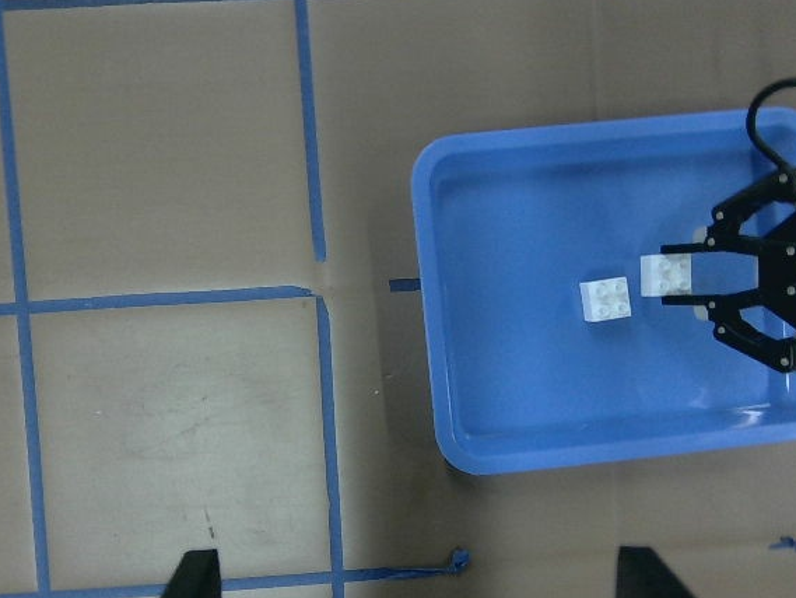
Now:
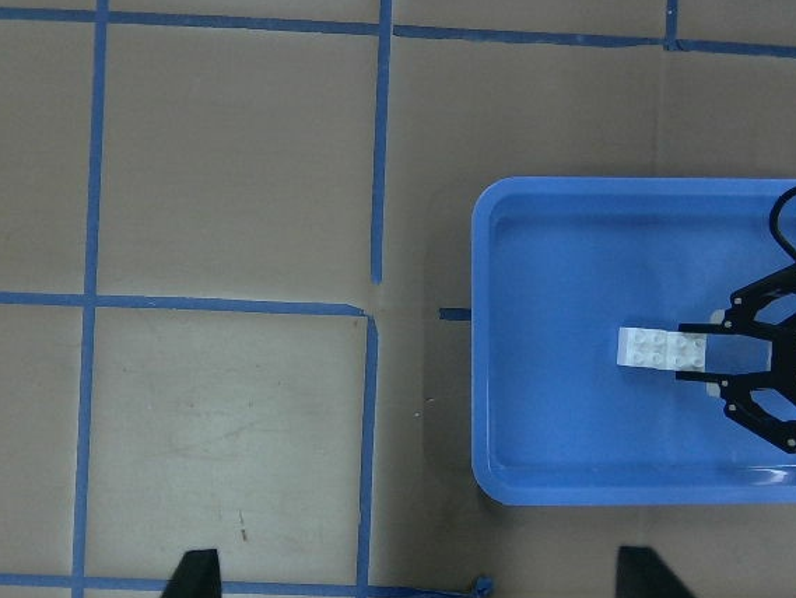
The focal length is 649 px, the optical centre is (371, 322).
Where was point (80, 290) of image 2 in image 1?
[11, 298]
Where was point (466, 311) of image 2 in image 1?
[416, 280]
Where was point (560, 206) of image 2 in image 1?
[503, 161]
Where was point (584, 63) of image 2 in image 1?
[515, 7]
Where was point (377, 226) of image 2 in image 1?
[315, 200]
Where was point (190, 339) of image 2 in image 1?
[133, 338]
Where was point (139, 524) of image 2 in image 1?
[101, 533]
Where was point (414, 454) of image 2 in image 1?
[378, 432]
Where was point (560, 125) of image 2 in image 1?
[496, 75]
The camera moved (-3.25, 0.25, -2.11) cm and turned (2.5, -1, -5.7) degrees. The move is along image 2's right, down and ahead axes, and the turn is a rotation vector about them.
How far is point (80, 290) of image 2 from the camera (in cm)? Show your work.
In image 1: (11, 298)
Lens distortion: small
With the camera's turn undone = (11, 298) rotated by (-2.5, 1, 5.7) degrees = (29, 292)
Parallax in x = 29 - 80 = -51 px
Pixels from centre = 29 - 371 = -342 px
Depth = (focal length * move right - pixels from centre * move ahead) / parallax = (649 * (-3.25) - (-342) * (-2.11)) / (-51) = (-2109.25 - 721.62) / (-51) = -2830.87 / (-51) = 55.5 cm
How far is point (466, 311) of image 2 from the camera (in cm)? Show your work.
In image 1: (416, 280)
Lens distortion: small
With the camera's turn undone = (416, 280) rotated by (-2.5, 1, 5.7) degrees = (430, 314)
Parallax in x = 430 - 466 = -36 px
Pixels from centre = 430 - 371 = 59 px
Depth = (focal length * move right - pixels from centre * move ahead) / parallax = (649 * (-3.25) - 59 * (-2.11)) / (-36) = (-2109.25 - (-124.49)) / (-36) = -1984.76 / (-36) = 55.1 cm
